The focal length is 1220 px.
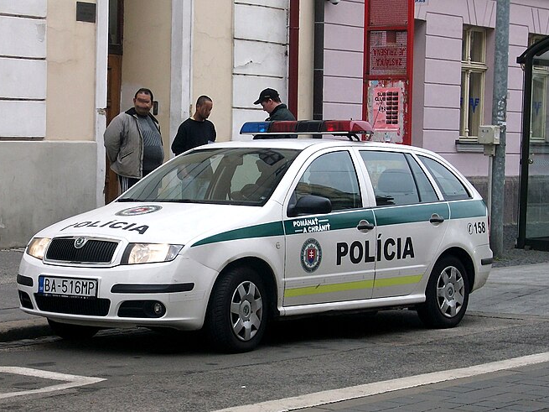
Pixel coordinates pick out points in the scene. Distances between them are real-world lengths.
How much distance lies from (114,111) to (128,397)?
1072 cm

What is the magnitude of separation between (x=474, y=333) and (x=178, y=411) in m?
4.15

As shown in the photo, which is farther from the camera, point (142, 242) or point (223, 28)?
point (223, 28)

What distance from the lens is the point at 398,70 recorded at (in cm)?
1604

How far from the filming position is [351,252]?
9455 mm

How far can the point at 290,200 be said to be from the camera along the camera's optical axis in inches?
358

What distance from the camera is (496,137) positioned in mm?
16513

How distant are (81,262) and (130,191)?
1.56m

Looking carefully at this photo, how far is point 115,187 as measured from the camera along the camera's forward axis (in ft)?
55.7

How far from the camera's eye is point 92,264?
8.32 meters

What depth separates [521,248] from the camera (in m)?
18.1

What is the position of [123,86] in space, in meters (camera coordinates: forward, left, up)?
(17.46, 2.17, 1.72)

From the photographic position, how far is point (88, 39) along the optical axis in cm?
1541

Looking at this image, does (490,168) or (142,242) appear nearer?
(142,242)

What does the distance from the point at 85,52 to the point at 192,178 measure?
20.8 feet

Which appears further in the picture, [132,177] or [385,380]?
[132,177]

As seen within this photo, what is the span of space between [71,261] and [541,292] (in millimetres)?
5945

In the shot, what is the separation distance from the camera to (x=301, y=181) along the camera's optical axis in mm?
9285

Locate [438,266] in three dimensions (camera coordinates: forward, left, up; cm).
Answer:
(1033, -139, -51)

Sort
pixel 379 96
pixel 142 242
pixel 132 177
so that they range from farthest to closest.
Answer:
pixel 379 96
pixel 132 177
pixel 142 242

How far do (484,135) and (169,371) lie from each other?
954cm

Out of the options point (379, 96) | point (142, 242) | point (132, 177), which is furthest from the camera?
point (379, 96)

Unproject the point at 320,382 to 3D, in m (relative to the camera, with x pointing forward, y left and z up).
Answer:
(7.59, -0.29, -1.10)
